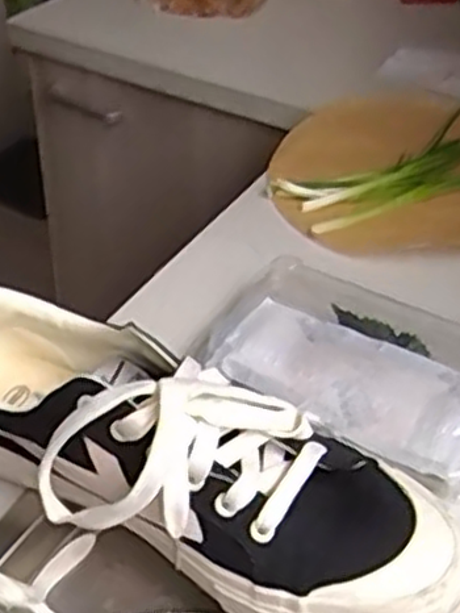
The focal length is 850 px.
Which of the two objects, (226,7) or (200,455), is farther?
(226,7)

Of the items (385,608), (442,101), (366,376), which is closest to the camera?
(385,608)

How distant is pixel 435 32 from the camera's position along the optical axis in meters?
0.97

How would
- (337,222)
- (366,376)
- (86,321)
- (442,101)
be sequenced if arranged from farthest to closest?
1. (442,101)
2. (337,222)
3. (366,376)
4. (86,321)

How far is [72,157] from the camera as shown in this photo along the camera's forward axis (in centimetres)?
104.6

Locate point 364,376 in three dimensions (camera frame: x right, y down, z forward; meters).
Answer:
(0.077, 0.040, 0.492)

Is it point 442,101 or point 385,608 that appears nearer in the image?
point 385,608

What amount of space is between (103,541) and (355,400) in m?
0.16

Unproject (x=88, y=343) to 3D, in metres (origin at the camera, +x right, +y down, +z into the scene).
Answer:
(-0.075, 0.019, 0.451)

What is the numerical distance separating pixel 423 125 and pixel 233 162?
0.730 feet

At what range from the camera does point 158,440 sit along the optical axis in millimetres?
355

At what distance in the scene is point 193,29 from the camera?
964 millimetres

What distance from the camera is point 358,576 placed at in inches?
14.08

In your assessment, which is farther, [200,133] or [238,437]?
[200,133]

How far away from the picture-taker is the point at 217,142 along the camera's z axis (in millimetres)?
891

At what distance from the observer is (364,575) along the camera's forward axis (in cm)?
35.8

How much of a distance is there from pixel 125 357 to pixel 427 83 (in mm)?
544

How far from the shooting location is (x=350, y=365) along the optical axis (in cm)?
49.8

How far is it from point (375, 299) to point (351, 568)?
0.671 feet

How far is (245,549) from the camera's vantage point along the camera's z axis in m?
0.37

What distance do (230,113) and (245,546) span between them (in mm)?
571

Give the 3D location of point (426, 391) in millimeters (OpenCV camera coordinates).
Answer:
(113, 48, 495)

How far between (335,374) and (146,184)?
0.56m
